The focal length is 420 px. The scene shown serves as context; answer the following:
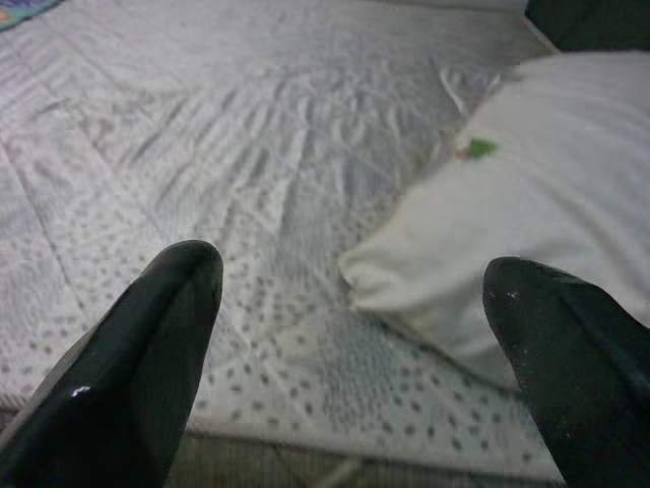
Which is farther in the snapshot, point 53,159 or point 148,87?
point 148,87

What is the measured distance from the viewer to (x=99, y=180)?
1.629 feet

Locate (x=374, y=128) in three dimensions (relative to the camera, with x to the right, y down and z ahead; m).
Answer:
(0.070, -0.186, 0.655)

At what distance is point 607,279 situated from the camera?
0.265 m

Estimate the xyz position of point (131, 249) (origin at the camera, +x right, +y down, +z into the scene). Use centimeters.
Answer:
(-20.3, 0.5, 41.8)

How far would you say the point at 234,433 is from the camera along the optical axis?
29.8 centimetres

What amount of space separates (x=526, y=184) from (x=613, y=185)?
59 millimetres

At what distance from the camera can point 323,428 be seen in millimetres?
303

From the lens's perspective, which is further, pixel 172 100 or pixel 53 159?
pixel 172 100

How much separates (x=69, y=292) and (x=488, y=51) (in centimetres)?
101.6

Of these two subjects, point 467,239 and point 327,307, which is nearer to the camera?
point 467,239

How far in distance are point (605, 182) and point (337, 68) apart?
63.5 cm

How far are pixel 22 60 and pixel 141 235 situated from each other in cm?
57.1

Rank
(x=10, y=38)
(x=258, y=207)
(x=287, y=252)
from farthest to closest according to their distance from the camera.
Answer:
(x=10, y=38) > (x=258, y=207) > (x=287, y=252)

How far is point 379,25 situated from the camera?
1061 mm

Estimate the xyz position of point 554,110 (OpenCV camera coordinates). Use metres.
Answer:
(0.212, -0.128, 0.387)

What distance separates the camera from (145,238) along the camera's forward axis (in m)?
0.430

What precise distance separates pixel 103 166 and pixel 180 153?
0.096 meters

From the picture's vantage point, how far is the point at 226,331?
1.169ft

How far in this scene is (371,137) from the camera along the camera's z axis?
63.2 centimetres

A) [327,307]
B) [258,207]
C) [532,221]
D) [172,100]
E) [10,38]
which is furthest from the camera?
[10,38]

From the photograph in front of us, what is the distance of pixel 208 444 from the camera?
29.7 cm

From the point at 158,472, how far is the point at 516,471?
0.304m
